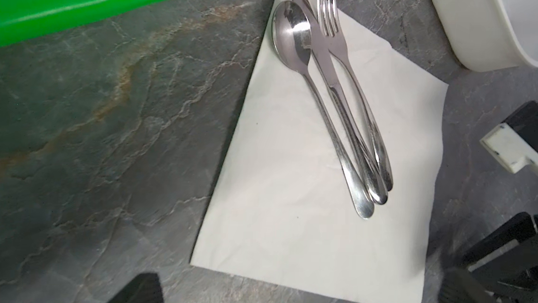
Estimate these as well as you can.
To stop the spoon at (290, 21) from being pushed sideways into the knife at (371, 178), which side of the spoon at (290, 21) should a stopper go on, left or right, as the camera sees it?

Right

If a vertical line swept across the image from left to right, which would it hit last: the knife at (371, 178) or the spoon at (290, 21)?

The knife

